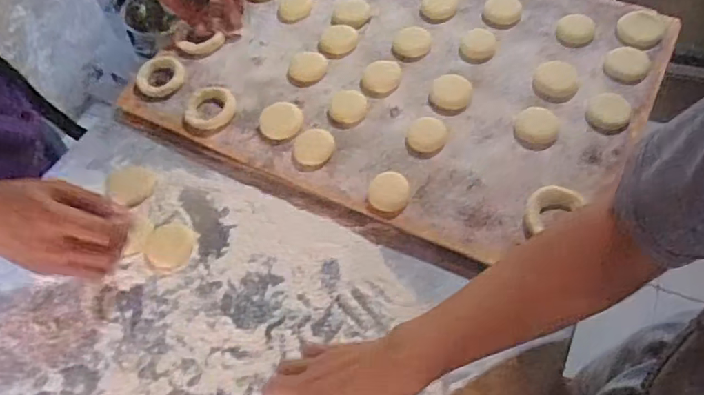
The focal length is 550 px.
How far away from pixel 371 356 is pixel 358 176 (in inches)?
9.64

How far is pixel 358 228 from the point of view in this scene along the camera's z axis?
2.018ft

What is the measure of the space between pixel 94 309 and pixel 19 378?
0.090m

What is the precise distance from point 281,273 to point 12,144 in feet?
1.286

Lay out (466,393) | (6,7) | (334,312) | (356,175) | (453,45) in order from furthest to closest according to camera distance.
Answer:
(6,7)
(453,45)
(356,175)
(334,312)
(466,393)

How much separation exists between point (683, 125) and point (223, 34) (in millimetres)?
588

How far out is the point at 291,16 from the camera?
0.774m

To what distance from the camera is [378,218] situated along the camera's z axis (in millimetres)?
610

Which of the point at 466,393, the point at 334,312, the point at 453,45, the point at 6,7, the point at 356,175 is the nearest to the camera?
the point at 466,393

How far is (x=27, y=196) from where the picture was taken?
1.766ft

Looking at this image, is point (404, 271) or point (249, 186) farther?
point (249, 186)

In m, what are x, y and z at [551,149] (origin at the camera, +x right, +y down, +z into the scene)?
(0.227, -0.054, 0.610)

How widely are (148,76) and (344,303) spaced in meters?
0.405

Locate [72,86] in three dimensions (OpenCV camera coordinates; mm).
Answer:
(-929, -371, 1899)

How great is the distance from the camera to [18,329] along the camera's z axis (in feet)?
1.963

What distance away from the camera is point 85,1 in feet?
5.819

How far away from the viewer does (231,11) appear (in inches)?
30.25

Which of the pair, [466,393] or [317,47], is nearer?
[466,393]

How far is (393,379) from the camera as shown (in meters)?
0.428

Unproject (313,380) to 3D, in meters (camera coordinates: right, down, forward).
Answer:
(-0.030, 0.146, 0.444)

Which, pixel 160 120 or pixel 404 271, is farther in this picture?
pixel 160 120

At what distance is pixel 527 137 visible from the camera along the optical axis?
0.621 meters

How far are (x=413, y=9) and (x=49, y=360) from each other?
1.996 feet
